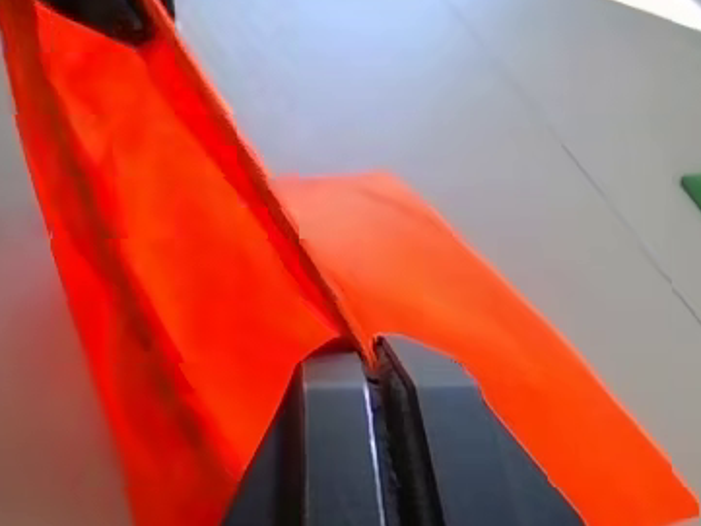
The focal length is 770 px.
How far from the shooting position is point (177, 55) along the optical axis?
14.6cm

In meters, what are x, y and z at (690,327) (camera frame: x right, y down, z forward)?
(0.148, 0.029, 0.345)

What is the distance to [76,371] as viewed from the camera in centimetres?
17.5

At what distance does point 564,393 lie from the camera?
0.227 metres

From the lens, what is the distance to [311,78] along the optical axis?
352 mm

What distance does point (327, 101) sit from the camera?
0.340 metres

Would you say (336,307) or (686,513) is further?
(686,513)

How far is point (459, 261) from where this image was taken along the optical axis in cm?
26.8

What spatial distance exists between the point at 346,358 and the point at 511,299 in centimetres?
17.5

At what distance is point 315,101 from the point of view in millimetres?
335

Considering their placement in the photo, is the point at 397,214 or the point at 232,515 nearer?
the point at 232,515

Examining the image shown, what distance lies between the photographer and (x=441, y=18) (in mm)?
497

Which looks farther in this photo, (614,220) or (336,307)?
(614,220)

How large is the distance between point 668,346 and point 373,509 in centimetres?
29.2

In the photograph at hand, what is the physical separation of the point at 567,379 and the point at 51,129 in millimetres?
161

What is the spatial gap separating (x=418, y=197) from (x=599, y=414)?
109 mm

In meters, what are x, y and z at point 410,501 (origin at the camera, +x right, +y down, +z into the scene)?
(0.005, 0.020, 0.065)

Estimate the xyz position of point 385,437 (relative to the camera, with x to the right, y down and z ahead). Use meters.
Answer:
(0.003, 0.017, 0.074)

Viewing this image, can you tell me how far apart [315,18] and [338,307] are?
0.333 metres

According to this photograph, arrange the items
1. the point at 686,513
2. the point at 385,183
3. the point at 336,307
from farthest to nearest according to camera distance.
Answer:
the point at 385,183 > the point at 686,513 > the point at 336,307

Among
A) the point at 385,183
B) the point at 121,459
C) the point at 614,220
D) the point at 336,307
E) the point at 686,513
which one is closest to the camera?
the point at 336,307

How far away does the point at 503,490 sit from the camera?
0.214ft

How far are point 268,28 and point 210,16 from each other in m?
0.032
